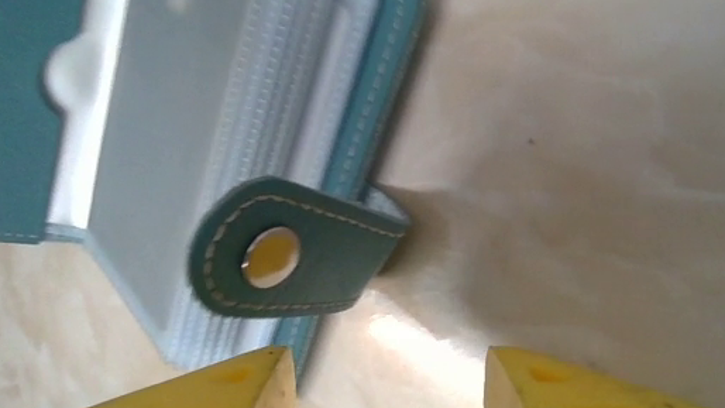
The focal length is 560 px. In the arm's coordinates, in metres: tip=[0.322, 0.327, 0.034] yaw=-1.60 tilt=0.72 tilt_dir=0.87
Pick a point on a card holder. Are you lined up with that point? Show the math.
Card holder: pixel (215, 62)
Spot straight below the gripper: (450, 337)
Gap right in the image ≈ -0.044 m
Gap up in the image ≈ 0.056 m
Image right, in the arm's axes = (cos(yaw), sin(yaw)) = (cos(-1.60), sin(-1.60)) = (-0.029, -1.000)
Image up, in the arm's axes = (-sin(yaw), cos(yaw)) = (1.000, -0.029)
Move = gap right × image right + gap up × image up = -0.044 × (-0.029, -1.000) + 0.056 × (1.000, -0.029) = (0.057, 0.042) m
Target = tip + move = (0.322, 0.327) + (0.057, 0.042) = (0.379, 0.369) m
Length of the move = √(0.057² + 0.042²) = 0.071 m
Lined up (within 0.02 m)? 0.071 ≥ 0.02, so no
